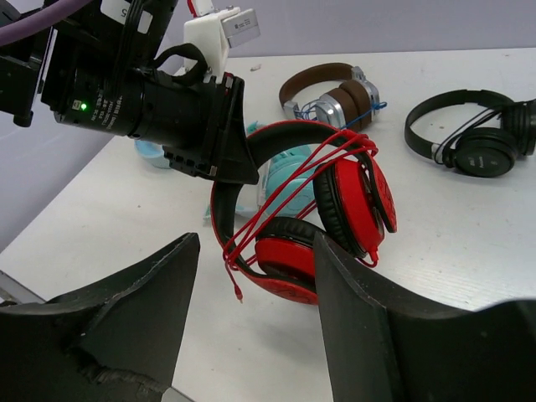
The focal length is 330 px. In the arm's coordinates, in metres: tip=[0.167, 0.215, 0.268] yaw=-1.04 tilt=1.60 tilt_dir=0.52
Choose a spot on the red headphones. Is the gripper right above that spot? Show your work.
Red headphones: pixel (353, 193)
Spot straight below the gripper: (340, 380)
Gap right in the image ≈ 0.048 m
Gap up in the image ≈ 0.084 m
Image right, in the arm's axes = (cos(yaw), sin(yaw)) = (cos(-1.04), sin(-1.04)) = (0.506, -0.862)
Image up, in the arm's axes = (-sin(yaw), cos(yaw)) = (0.862, 0.506)
Move = gap right × image right + gap up × image up = 0.048 × (0.506, -0.862) + 0.084 × (0.862, 0.506) = (0.097, 0.001) m
Goal = tip + move = (0.167, 0.215) + (0.097, 0.001) = (0.264, 0.216) m
Length of the move = √(0.097² + 0.001²) = 0.097 m
Lined up (within 0.02 m)? 0.097 ≥ 0.02, so no
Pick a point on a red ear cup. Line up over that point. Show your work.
Red ear cup: pixel (348, 213)
Spot straight below the gripper: (340, 380)
Gap right in the image ≈ 0.043 m
Gap up in the image ≈ 0.071 m
Image right, in the arm's axes = (cos(yaw), sin(yaw)) = (cos(-1.04), sin(-1.04)) = (0.506, -0.862)
Image up, in the arm's axes = (-sin(yaw), cos(yaw)) = (0.862, 0.506)
Move = gap right × image right + gap up × image up = 0.043 × (0.506, -0.862) + 0.071 × (0.862, 0.506) = (0.083, -0.001) m
Goal = tip + move = (0.167, 0.215) + (0.083, -0.001) = (0.250, 0.214) m
Length of the move = √(0.083² + (-0.001)²) = 0.083 m
Lined up before moving (within 0.02 m)? 0.083 ≥ 0.02, so no
